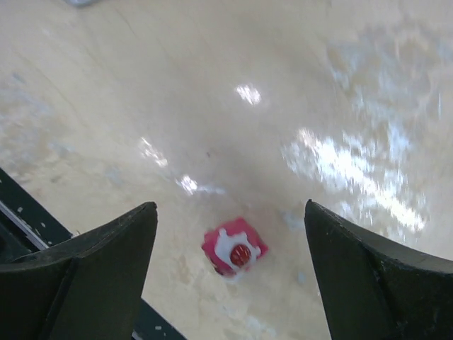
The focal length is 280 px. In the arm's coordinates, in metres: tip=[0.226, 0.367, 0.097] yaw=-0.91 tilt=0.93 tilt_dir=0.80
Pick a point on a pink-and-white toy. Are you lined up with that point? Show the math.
Pink-and-white toy: at (233, 246)
Spot straight below the gripper: (248, 199)
Gap right in the image ≈ -0.002 m
Gap up in the image ≈ -0.026 m
Image right, in the arm's axes = (cos(yaw), sin(yaw)) = (cos(-0.91), sin(-0.91)) = (0.614, -0.790)
Image up, in the arm's axes = (-sin(yaw), cos(yaw)) = (0.790, 0.614)
Move = gap right × image right + gap up × image up = -0.002 × (0.614, -0.790) + (-0.026) × (0.790, 0.614) = (-0.022, -0.014) m
Goal = tip + move = (0.226, 0.367) + (-0.022, -0.014) = (0.204, 0.353) m
Distance to move = √((-0.022)² + (-0.014)²) = 0.026 m
Lined up (within 0.02 m)? 0.026 ≥ 0.02, so no
